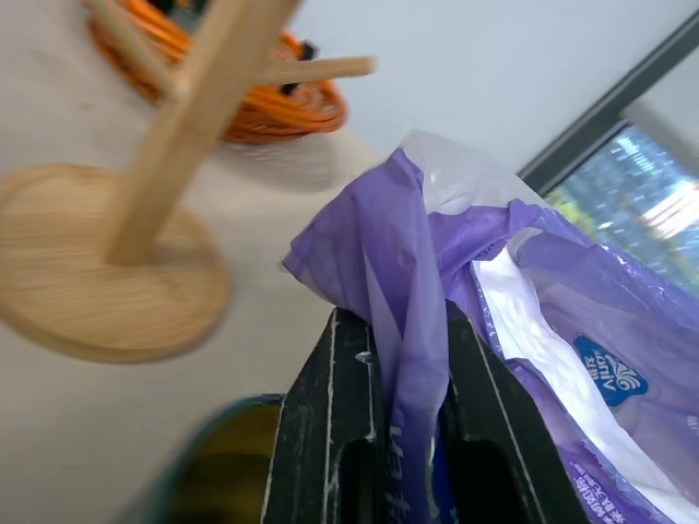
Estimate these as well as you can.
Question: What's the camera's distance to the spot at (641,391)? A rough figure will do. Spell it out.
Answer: fifteen centimetres

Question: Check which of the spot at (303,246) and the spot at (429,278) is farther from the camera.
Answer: the spot at (303,246)

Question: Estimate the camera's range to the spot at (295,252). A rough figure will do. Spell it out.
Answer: nine centimetres

